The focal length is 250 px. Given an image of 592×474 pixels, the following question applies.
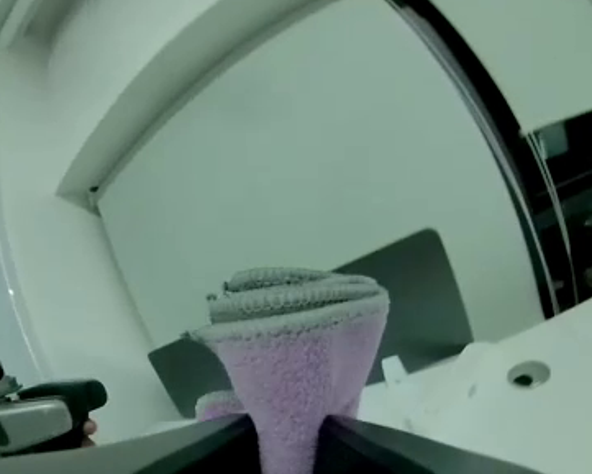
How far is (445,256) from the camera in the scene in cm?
39.3

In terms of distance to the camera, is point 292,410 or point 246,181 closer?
point 292,410

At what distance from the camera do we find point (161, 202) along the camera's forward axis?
0.830 meters

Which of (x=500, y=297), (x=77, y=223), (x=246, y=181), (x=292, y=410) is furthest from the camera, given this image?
(x=77, y=223)

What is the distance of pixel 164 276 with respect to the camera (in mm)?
830

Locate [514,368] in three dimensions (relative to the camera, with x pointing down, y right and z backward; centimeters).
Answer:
(18.8, 35.5, -28.3)

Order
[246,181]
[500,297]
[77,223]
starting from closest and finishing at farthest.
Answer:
[500,297]
[246,181]
[77,223]

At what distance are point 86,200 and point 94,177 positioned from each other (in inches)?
5.06

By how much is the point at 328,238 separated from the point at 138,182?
744mm

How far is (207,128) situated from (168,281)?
53.4 cm

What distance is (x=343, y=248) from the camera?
2.122ft

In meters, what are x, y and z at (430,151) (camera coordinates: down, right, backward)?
(-0.224, 0.330, -0.586)

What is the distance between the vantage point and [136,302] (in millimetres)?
884

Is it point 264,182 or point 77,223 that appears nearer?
point 264,182

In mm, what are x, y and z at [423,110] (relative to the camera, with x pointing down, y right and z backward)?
(-333, 319, -590)

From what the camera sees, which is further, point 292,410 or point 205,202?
point 205,202

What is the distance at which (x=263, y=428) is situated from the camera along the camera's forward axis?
71mm

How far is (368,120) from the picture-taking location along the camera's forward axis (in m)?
0.630

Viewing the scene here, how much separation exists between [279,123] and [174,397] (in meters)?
0.863

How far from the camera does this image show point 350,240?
642mm

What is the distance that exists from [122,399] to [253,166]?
94.4 centimetres

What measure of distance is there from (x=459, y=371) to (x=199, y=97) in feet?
3.312

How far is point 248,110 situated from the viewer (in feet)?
2.389
